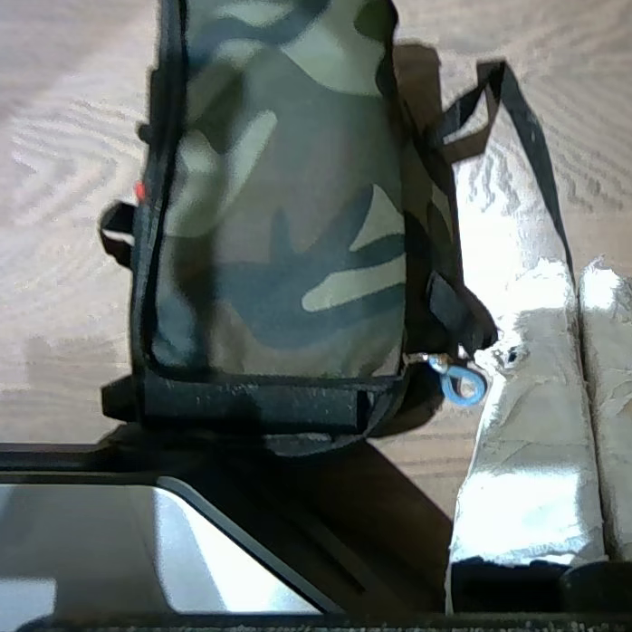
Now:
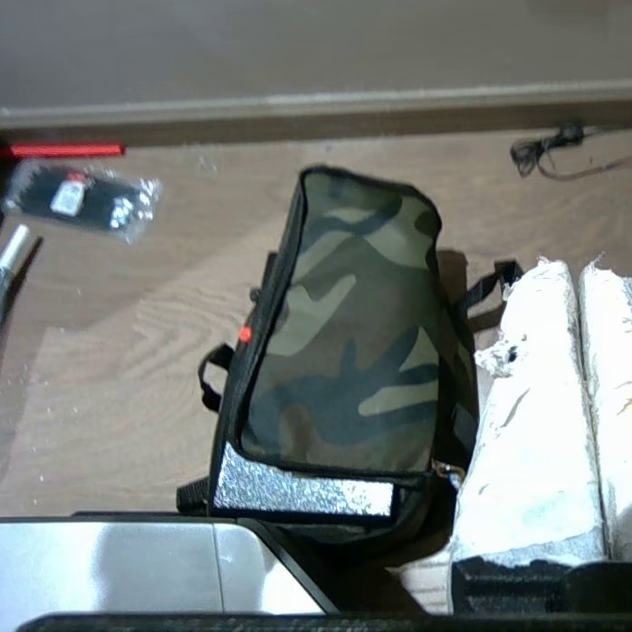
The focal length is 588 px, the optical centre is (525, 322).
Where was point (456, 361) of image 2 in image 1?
[430, 212]
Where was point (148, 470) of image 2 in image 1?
[80, 335]
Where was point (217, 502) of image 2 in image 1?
[149, 410]
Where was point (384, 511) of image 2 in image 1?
[350, 420]
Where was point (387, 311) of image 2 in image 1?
[327, 164]
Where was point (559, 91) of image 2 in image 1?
out of view
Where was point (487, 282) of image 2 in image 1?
[467, 100]
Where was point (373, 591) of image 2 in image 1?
[355, 465]
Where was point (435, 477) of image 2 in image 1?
[408, 369]
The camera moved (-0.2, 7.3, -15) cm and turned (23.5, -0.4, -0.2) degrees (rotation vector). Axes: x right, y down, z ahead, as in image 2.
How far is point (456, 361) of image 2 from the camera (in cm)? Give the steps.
Same point in image 1: (430, 212)
Lens distortion: small
Without the rotation = (430, 212) rotated by (-23.5, 0.4, 0.2) degrees = (433, 456)
Disparity in y = 456 − 361 = 95 px
Pixels from centre = 456 − 322 = 134 px
Depth = (focal length × move down − pixels from centre × move ahead) ÷ disparity = (588 × 7.3 − 134 × (-15)) ÷ 95 = (4292.4 − (-2010)) ÷ 95 = 6302.4 ÷ 95 = 66.3 cm
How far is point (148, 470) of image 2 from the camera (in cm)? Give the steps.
Same point in image 1: (80, 335)
Lens distortion: small
Without the rotation = (80, 335) rotated by (-23.5, 0.4, 0.2) degrees = (42, 591)
Disparity in y = 591 − 470 = 121 px
Pixels from centre = 591 − 322 = 269 px
Depth = (focal length × move down − pixels from centre × move ahead) ÷ disparity = (588 × 7.3 − 269 × (-15)) ÷ 121 = (4292.4 − (-4035)) ÷ 121 = 8327.4 ÷ 121 = 68.8 cm
